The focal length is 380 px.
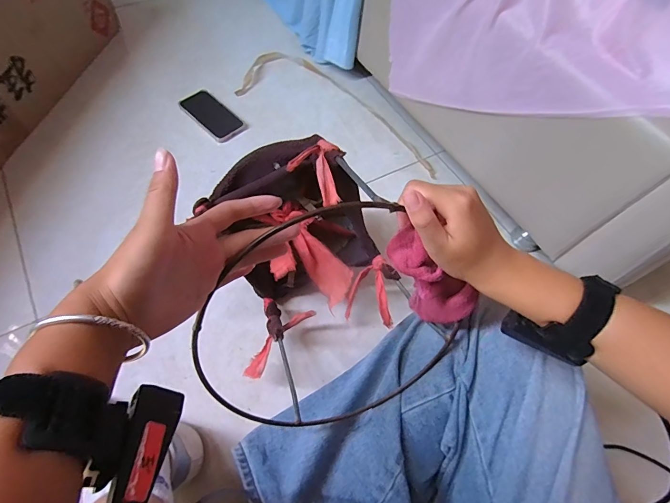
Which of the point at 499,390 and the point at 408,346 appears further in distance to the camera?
the point at 408,346

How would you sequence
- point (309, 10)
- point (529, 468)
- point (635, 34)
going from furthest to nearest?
1. point (309, 10)
2. point (635, 34)
3. point (529, 468)

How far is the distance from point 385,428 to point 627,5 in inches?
23.24

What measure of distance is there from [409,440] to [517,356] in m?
0.15

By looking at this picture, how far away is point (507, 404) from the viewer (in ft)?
1.39

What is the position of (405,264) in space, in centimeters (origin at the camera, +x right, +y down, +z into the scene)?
(6.3, 1.1, 35.1)

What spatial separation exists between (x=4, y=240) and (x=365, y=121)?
742 millimetres

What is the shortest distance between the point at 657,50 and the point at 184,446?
74.1 centimetres

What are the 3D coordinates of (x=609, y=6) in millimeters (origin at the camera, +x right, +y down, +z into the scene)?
(342, -308, 502)

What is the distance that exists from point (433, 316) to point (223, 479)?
0.36m

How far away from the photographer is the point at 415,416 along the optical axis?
1.471ft

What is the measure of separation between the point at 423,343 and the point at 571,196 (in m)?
0.34

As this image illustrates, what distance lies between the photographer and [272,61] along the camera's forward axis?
0.93 metres

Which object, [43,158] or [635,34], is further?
[43,158]

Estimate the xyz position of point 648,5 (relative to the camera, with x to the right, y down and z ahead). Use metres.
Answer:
(0.368, -0.291, 0.477)

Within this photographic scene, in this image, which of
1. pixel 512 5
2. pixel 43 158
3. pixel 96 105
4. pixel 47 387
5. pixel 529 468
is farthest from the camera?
pixel 96 105

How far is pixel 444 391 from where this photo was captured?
17.54 inches

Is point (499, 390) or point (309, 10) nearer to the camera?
point (499, 390)

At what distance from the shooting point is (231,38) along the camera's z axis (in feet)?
3.07

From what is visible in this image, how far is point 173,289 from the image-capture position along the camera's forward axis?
0.25 m

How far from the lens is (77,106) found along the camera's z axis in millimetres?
777

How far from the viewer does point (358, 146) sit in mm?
813

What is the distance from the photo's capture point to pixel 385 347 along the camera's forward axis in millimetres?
544
